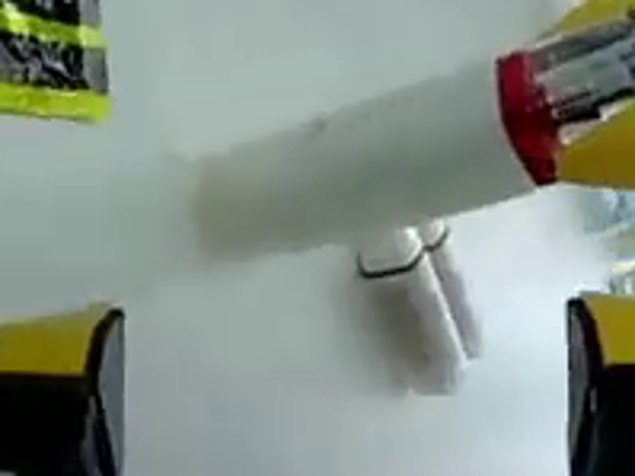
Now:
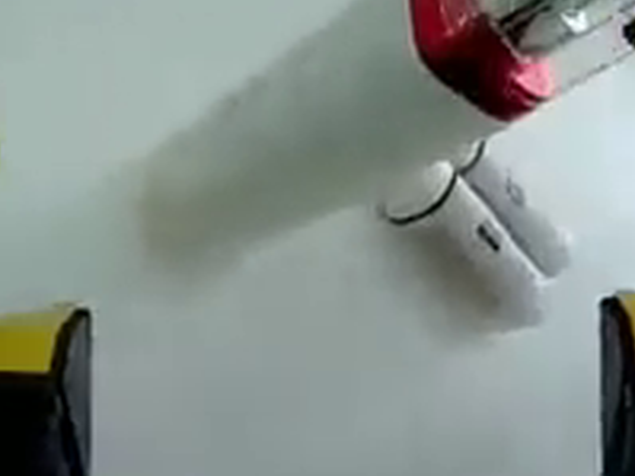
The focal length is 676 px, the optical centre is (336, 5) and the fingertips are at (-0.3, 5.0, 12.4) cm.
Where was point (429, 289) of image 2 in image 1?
[376, 341]
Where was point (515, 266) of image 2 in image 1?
[449, 338]
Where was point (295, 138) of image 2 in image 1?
[378, 163]
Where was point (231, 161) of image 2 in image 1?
[300, 173]
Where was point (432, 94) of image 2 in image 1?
[505, 159]
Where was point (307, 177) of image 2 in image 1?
[347, 205]
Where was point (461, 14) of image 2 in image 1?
[546, 108]
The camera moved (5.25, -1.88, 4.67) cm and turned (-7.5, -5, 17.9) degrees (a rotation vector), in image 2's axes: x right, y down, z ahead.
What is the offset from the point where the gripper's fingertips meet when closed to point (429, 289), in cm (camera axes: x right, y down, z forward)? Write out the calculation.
Match in image 1: (376, 341)
Lens distortion: too large to triangulate
Estimated depth ≈ 28.1 cm
Right of the camera ≈ 4.1 cm
Down from the camera ≈ 12.6 cm
Offset = (right, down, depth) − fingertips = (4.1, 12.6, 28.1) − (-0.3, 5.0, 12.4) = (4.4, 7.6, 15.7) cm
Between the fingers? no
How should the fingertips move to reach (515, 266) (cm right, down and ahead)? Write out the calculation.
Match in image 1: (449, 338)
Lens distortion: too large to triangulate
Estimated depth ≈ 28.3 cm
Right of the camera ≈ 8.1 cm
Down from the camera ≈ 11.8 cm
Offset = (right, down, depth) − fingertips = (8.1, 11.8, 28.3) − (-0.3, 5.0, 12.4) = (8.4, 6.8, 15.9) cm
Between the fingers? no
